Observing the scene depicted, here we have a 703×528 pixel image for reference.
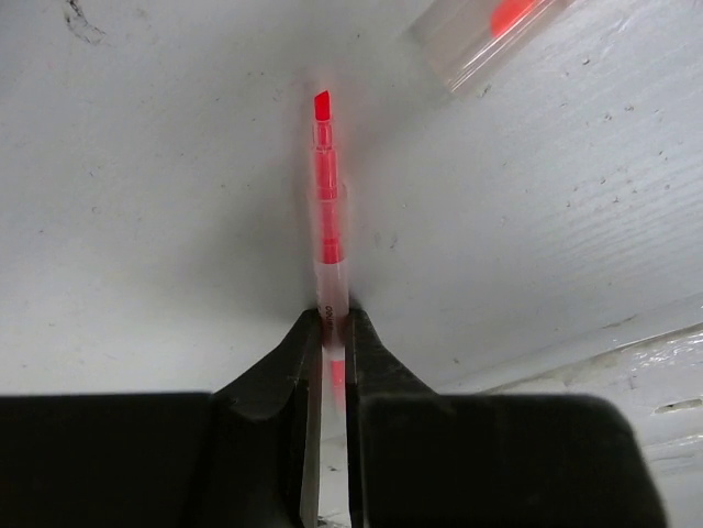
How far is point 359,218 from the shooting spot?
0.117 metres

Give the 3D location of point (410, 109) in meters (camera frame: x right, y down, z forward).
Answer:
(0.012, -0.036, 0.095)

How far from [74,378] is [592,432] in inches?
7.98

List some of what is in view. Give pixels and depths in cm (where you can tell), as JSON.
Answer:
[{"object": "clear barrel", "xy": [483, 34]}, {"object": "red pen", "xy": [327, 209], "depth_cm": 11.0}]

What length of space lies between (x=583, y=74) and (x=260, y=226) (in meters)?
0.085

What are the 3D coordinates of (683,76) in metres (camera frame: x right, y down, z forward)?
(0.069, -0.040, 0.089)

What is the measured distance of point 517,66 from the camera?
3.46 inches

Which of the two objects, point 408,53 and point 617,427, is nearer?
point 617,427

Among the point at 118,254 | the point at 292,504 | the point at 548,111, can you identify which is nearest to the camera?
the point at 292,504

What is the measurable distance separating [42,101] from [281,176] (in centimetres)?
5.5

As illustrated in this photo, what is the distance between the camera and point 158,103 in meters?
0.095

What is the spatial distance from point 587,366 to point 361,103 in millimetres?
137

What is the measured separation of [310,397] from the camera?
8.6 cm

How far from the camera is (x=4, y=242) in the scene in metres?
0.124

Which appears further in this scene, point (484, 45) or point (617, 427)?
point (484, 45)

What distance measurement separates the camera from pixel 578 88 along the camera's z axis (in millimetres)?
91

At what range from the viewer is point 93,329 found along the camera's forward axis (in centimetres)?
15.4

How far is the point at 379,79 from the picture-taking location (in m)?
0.090
